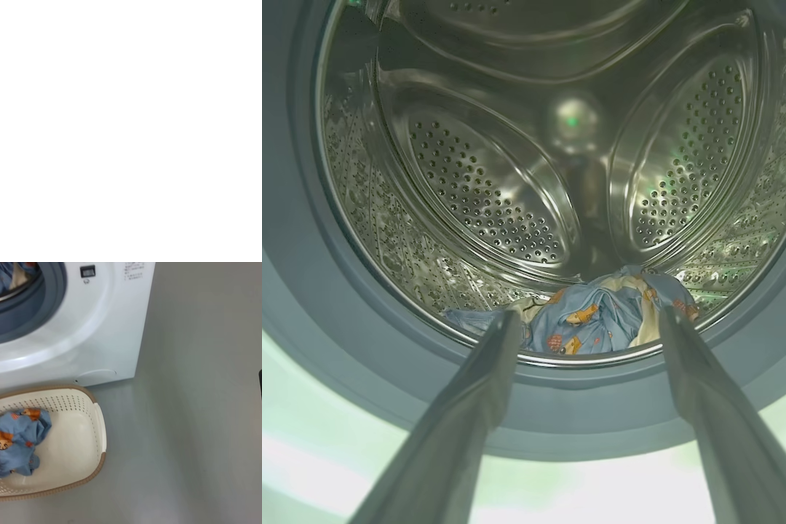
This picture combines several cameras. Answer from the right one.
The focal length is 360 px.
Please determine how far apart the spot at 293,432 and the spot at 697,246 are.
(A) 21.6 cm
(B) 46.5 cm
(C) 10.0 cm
B
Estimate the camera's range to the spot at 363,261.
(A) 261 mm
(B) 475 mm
A
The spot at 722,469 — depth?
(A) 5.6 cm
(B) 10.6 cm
A
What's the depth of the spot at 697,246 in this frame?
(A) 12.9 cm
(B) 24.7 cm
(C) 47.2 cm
C
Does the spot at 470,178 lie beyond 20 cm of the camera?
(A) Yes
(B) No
A
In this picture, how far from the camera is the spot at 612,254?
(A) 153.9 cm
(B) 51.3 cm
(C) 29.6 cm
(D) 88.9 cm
B
